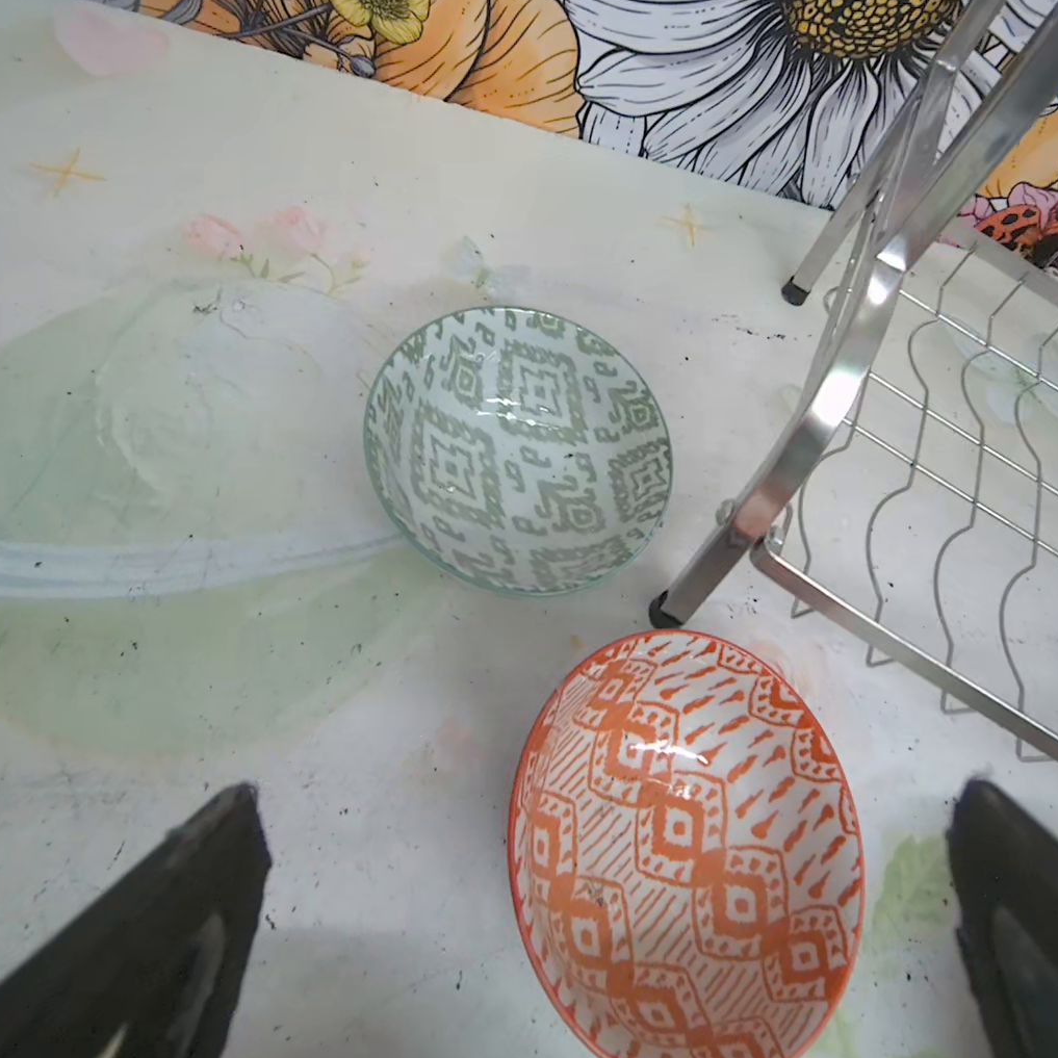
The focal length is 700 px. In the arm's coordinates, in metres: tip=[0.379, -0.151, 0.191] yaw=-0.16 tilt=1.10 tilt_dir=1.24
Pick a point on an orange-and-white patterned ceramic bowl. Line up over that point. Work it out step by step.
Orange-and-white patterned ceramic bowl: pixel (688, 861)
Spot straight below the gripper: (437, 908)
Offset right in the image ≈ 0.086 m
Offset up in the image ≈ 0.013 m
Image right, in the arm's axes = (cos(yaw), sin(yaw)) = (cos(-0.16), sin(-0.16)) = (0.987, -0.159)
Image up, in the arm's axes = (-sin(yaw), cos(yaw)) = (0.159, 0.987)
Move = offset right × image right + offset up × image up = 0.086 × (0.987, -0.159) + 0.013 × (0.159, 0.987) = (0.087, -0.001) m
Target = tip + move = (0.379, -0.151) + (0.087, -0.001) = (0.466, -0.152) m
Length of the move = √(0.087² + (-0.001)²) = 0.087 m
Lined up before the move (within 0.02 m)? 0.087 ≥ 0.02, so no
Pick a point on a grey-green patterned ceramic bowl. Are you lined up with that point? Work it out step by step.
Grey-green patterned ceramic bowl: pixel (515, 419)
Spot straight below the gripper: (437, 908)
Offset right in the image ≈ 0.009 m
Offset up in the image ≈ 0.174 m
Image right, in the arm's axes = (cos(yaw), sin(yaw)) = (cos(-0.16), sin(-0.16)) = (0.987, -0.159)
Image up, in the arm's axes = (-sin(yaw), cos(yaw)) = (0.159, 0.987)
Move = offset right × image right + offset up × image up = 0.009 × (0.987, -0.159) + 0.174 × (0.159, 0.987) = (0.037, 0.170) m
Target = tip + move = (0.379, -0.151) + (0.037, 0.170) = (0.416, 0.019) m
Length of the move = √(0.037² + 0.170²) = 0.174 m
Lined up (within 0.02 m)? 0.174 ≥ 0.02, so no
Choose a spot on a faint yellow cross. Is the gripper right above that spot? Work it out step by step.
Faint yellow cross: pixel (65, 173)
Spot straight below the gripper: (437, 908)
Offset right in the image ≈ -0.206 m
Offset up in the image ≈ 0.269 m
Image right, in the arm's axes = (cos(yaw), sin(yaw)) = (cos(-0.16), sin(-0.16)) = (0.987, -0.159)
Image up, in the arm's axes = (-sin(yaw), cos(yaw)) = (0.159, 0.987)
Move = offset right × image right + offset up × image up = -0.206 × (0.987, -0.159) + 0.269 × (0.159, 0.987) = (-0.161, 0.298) m
Target = tip + move = (0.379, -0.151) + (-0.161, 0.298) = (0.218, 0.147) m
Length of the move = √((-0.161)² + 0.298²) = 0.339 m
Lined up (within 0.02 m)? 0.339 ≥ 0.02, so no
